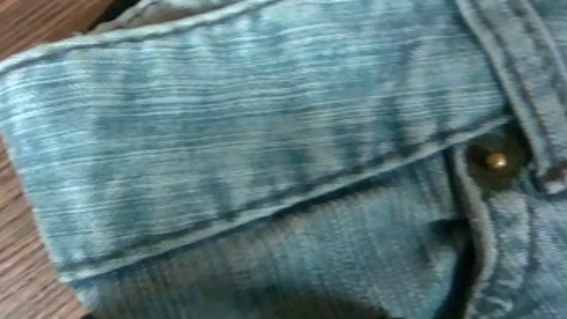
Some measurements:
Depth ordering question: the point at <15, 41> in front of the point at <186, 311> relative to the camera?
No.
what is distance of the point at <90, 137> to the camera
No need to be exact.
Around 9 cm.
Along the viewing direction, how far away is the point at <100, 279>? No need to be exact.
Around 9 cm.
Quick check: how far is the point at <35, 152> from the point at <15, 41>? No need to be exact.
Around 4 cm.
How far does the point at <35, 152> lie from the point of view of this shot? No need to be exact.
Around 9 cm.
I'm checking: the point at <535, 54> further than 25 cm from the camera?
No.
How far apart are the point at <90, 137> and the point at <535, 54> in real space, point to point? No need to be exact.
Around 8 cm.
